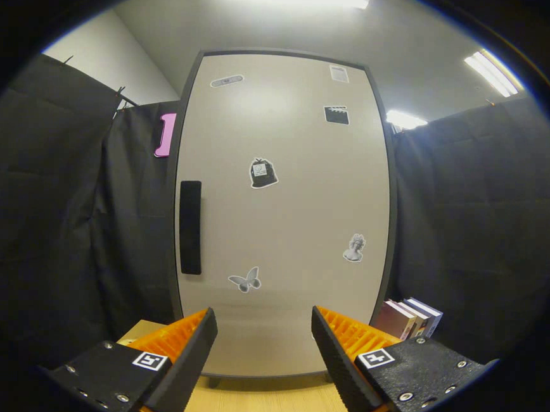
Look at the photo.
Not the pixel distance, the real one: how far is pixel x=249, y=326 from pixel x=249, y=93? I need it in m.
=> That's roughly 0.439 metres.
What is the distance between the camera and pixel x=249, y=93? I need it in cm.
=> It's roughly 30.7 centimetres from the lens.
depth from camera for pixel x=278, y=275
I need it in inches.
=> Depth: 11.3 inches.
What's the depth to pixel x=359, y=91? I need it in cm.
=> 33.2 centimetres from the camera.
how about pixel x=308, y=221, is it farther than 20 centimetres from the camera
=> Yes.
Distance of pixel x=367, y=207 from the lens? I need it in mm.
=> It's roughly 314 millimetres from the lens.
